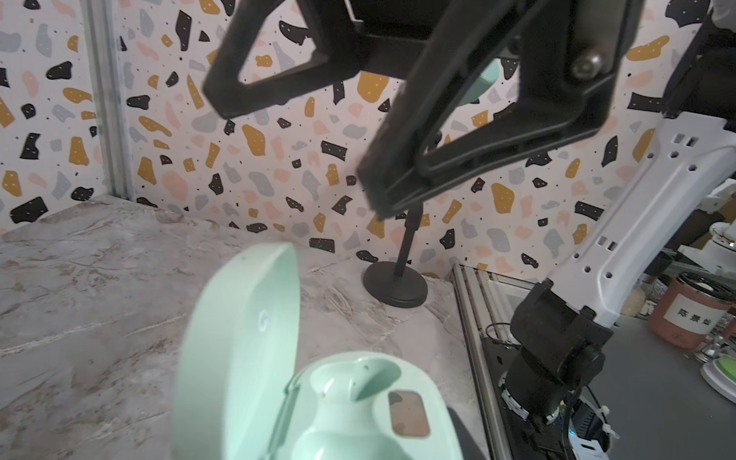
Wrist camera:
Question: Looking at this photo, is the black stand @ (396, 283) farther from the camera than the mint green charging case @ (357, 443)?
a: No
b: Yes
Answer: b

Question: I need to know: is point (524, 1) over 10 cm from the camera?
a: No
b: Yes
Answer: a

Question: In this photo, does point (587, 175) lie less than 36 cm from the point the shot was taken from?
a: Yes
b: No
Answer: b

